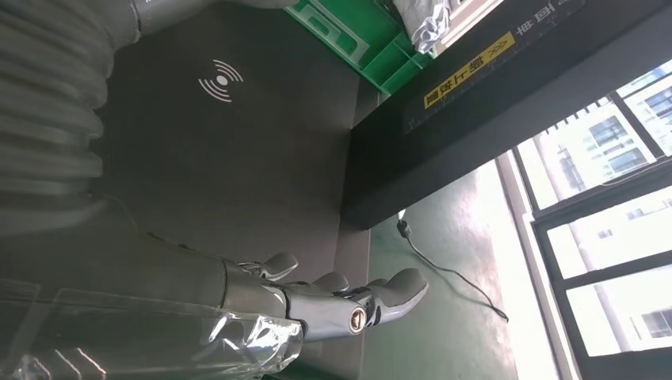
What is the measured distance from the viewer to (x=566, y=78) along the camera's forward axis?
214 millimetres

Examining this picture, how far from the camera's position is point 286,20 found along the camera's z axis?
17.97 inches

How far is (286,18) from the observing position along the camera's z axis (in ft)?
1.511

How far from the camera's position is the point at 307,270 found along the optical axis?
0.919ft

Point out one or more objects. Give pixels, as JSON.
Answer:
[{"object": "cable", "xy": [452, 272]}]

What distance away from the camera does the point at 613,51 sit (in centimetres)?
19.9

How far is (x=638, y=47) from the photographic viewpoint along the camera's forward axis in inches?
7.72
